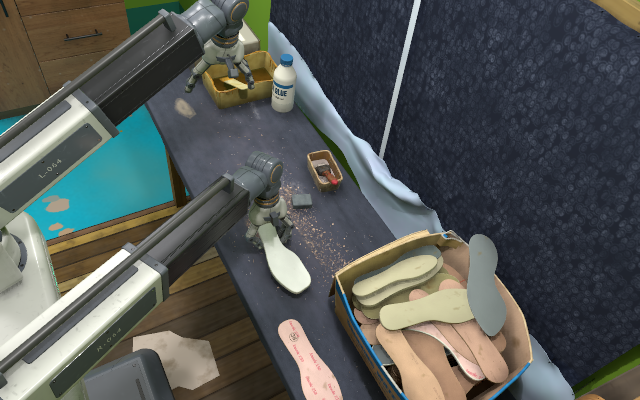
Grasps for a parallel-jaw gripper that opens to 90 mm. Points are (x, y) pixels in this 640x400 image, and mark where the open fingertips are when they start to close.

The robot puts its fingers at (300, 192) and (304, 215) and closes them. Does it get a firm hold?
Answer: Yes

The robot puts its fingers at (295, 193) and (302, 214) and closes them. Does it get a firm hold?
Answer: Yes

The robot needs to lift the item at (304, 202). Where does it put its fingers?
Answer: [[288, 206], [313, 199]]

